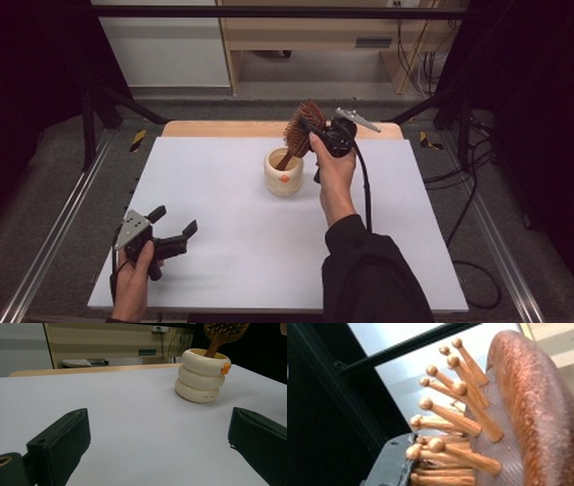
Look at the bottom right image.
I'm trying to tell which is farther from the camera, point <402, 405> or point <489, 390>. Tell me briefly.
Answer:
Point <402, 405>, it's more distant.
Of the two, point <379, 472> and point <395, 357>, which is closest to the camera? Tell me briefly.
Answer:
Should be point <379, 472>.
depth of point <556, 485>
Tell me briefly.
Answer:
Estimated at 6.5cm.
